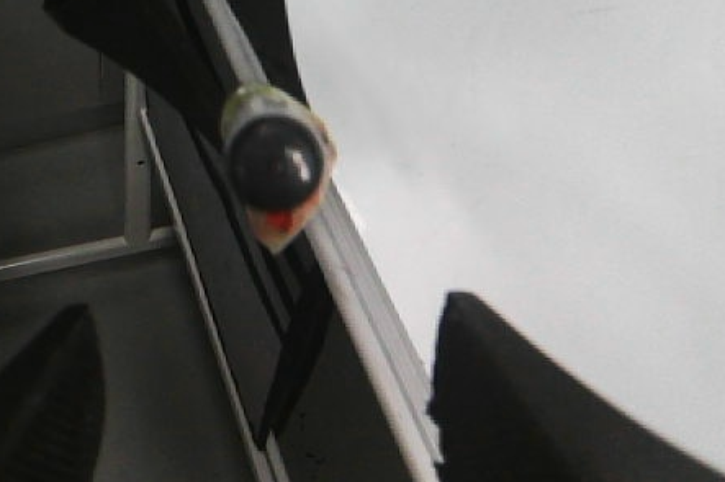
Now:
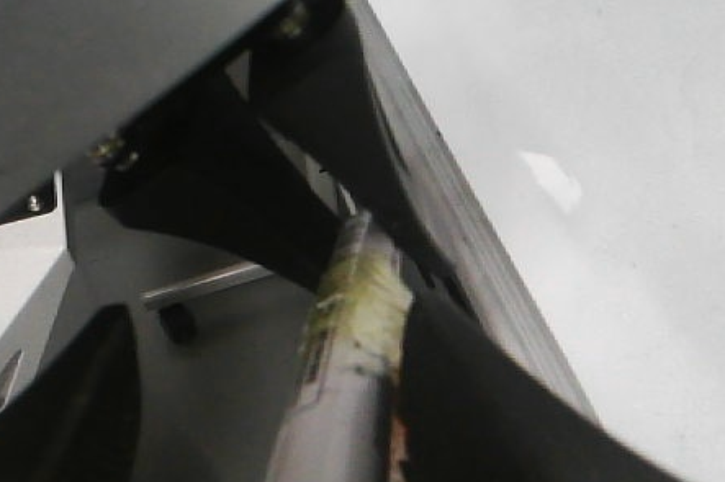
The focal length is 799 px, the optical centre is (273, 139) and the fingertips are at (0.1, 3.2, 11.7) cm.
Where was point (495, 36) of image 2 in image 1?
[329, 1]
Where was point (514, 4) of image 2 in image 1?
out of view
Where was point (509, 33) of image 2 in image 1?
out of view
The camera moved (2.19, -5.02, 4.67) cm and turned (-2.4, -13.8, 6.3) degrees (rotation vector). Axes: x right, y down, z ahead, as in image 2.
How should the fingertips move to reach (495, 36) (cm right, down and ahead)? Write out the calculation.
In image 1: (329, 1)
Lens distortion: small
With the camera's turn undone = (329, 1) rotated by (2.4, 13.8, -6.3) degrees = (512, -58)
Shift in y = -58 - 36 = -94 px
Pixels from centre = -58 - 139 = -197 px
Depth = (focal length * move down - pixels from centre * move ahead) / shift = (799 * (-5.02) - (-197) * 4.67) / (-94) = (-4010.98 - (-919.99)) / (-94) = -3090.99 / (-94) = 32.9 cm
Right of the camera = (x - centre x) * depth / focal length = (495 - 273) * 32.9 / 799 = 9.1 cm
Down from the camera = (y - centre y) * depth / focal length = (36 - 139) * 32.9 / 799 = -4.2 cm
Offset = (right, down, depth) - fingertips = (9.1, -4.2, 32.9) - (0.1, 3.2, 11.7) = (9.0, -7.4, 21.2) cm
Between the fingers? no
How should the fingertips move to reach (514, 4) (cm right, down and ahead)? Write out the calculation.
In image 1: out of view, so can't triangulate
Depth by eye: about 32.3 cm
Right of the camera = (x - centre x) * depth / focal length = (514 - 273) * 32.3 / 799 = 9.7 cm
Down from the camera = (y - centre y) * depth / focal length = (4 - 139) * 32.3 / 799 = -5.5 cm
Offset = (right, down, depth) - fingertips = (9.7, -5.5, 32.3) - (0.1, 3.2, 11.7) = (9.6, -8.7, 20.6) cm
Between the fingers? no
